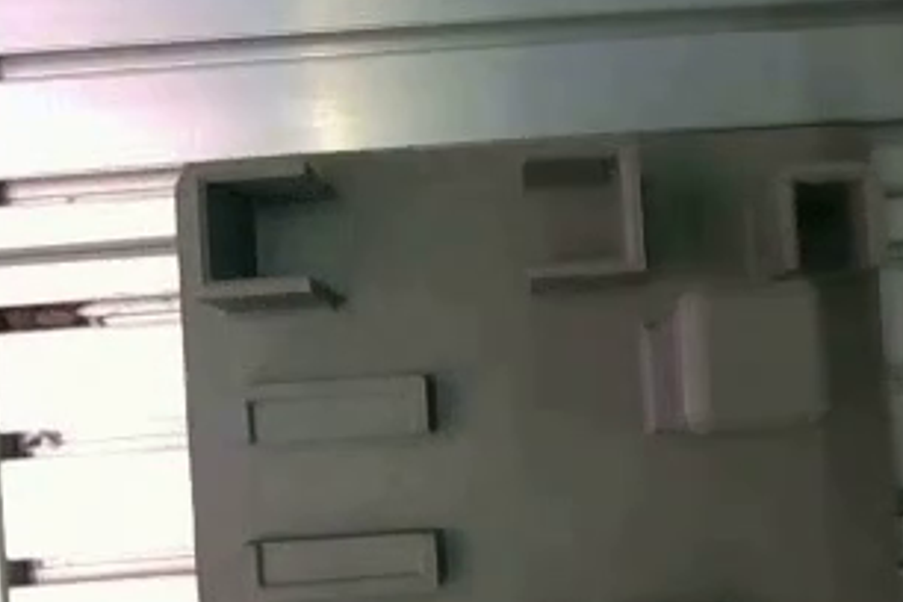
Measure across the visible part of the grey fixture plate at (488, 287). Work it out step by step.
True span ~ 21.7 cm
Edges: (194, 500), (894, 451)
Apparent span = sqrt((894 - 194)**2 + (500 - 451)**2) = 702 px
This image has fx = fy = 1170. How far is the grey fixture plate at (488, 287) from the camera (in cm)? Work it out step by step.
Depth = focal length * true span / apparent span = 1170 * 21.7 / 702 = 36.2 cm
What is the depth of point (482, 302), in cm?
36.0
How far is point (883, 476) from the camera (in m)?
0.366
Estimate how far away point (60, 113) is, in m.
0.365
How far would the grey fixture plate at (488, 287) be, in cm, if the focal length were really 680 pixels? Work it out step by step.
Depth = focal length * true span / apparent span = 680 * 21.7 / 702 = 21.0 cm
